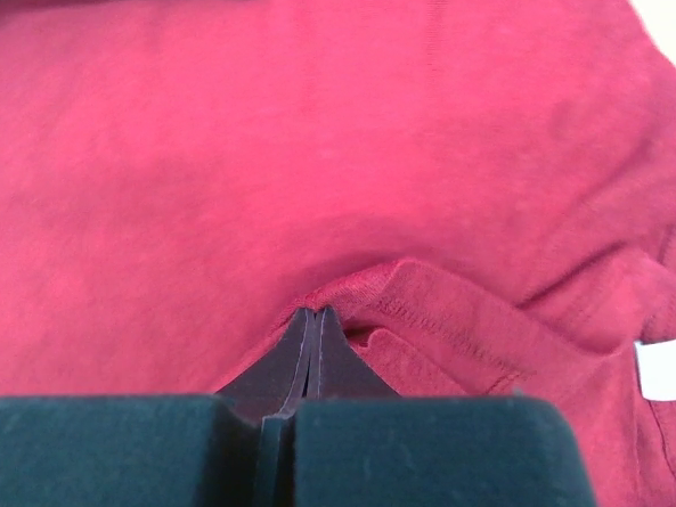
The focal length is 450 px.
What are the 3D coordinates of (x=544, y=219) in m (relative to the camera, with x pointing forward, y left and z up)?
(0.189, -0.087, 0.014)

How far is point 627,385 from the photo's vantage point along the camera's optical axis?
196 mm

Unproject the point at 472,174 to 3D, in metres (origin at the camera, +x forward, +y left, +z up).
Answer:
(0.184, -0.055, 0.032)

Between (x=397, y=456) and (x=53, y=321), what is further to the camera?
(x=53, y=321)

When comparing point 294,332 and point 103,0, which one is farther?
point 103,0

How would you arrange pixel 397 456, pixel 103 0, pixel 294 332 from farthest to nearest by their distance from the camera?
pixel 103 0, pixel 294 332, pixel 397 456

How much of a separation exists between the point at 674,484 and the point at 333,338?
199mm

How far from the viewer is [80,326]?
0.179 metres

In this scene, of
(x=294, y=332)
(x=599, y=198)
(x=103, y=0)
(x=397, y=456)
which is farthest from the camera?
(x=599, y=198)

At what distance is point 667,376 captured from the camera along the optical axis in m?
0.198

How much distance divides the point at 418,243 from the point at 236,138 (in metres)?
0.084

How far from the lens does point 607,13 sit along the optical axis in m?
0.181

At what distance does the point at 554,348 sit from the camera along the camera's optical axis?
7.30 inches

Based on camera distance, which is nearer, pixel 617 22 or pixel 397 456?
pixel 397 456

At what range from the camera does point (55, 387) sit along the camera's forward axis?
18.1cm

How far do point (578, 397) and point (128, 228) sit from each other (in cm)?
20.3

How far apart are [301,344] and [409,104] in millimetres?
115

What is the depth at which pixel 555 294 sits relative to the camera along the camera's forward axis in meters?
0.189

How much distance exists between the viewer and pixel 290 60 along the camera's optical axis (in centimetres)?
17.4

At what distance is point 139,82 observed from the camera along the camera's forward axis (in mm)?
170

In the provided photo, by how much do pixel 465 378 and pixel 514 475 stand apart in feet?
0.555

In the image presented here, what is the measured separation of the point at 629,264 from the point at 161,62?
0.678 feet

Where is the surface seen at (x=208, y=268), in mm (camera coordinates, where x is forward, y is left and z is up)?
(180, 53, -6)
